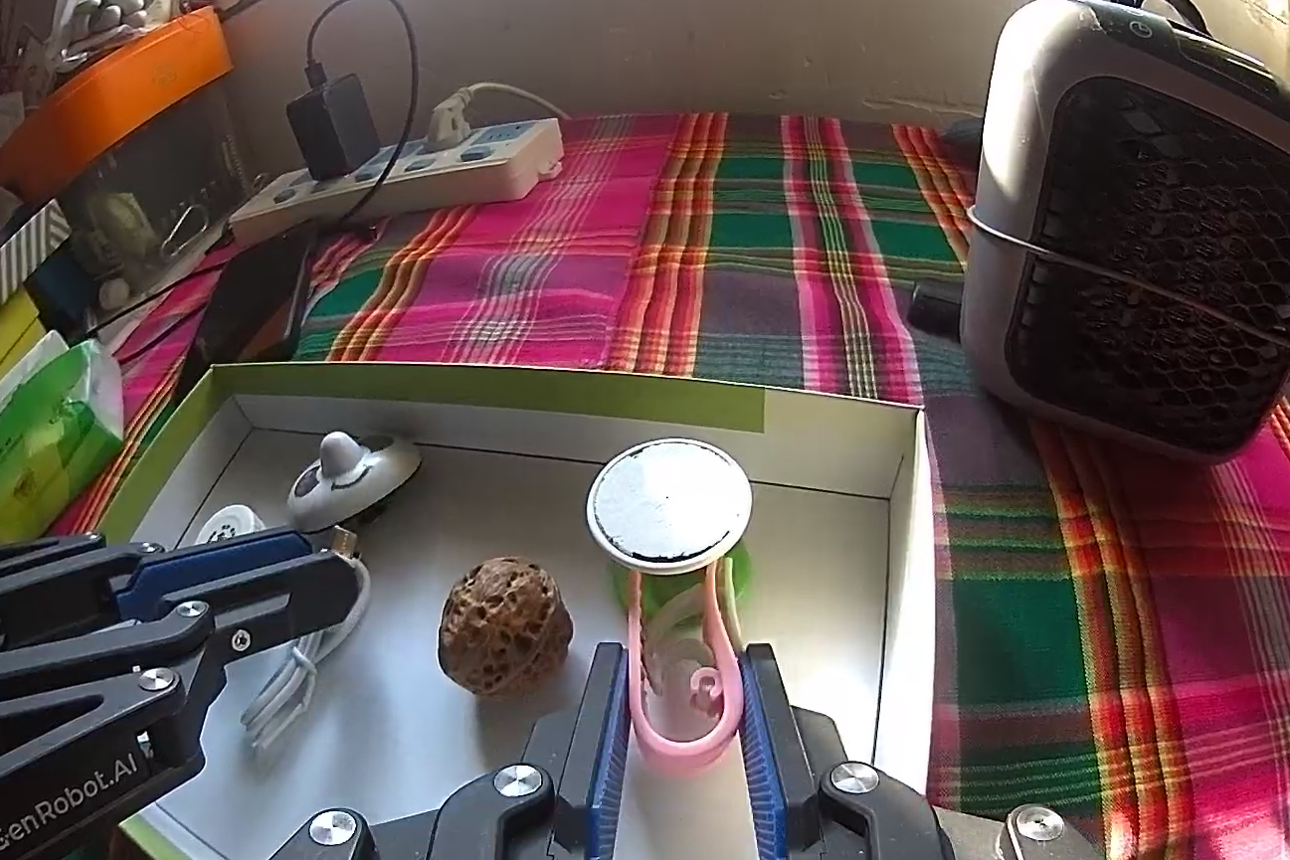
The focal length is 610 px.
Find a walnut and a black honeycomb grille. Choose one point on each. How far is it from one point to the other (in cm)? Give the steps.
Walnut: at (507, 620), depth ~ 12.1 cm
Black honeycomb grille: at (1126, 176), depth ~ 10.1 cm
Offset in the image plane ~ 17.5 cm
Depth offset = 12.1 - 10.1 = 2.0 cm
Distance = sqrt(offset in the image plane**2 + depth offset**2) = sqrt(17.5**2 + 2.0**2) = 17.6 cm
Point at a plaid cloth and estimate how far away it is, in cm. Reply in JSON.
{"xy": [1192, 660], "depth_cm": 12.1}
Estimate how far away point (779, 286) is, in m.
0.223
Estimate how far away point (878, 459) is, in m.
0.147
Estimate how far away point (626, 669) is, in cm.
11.0
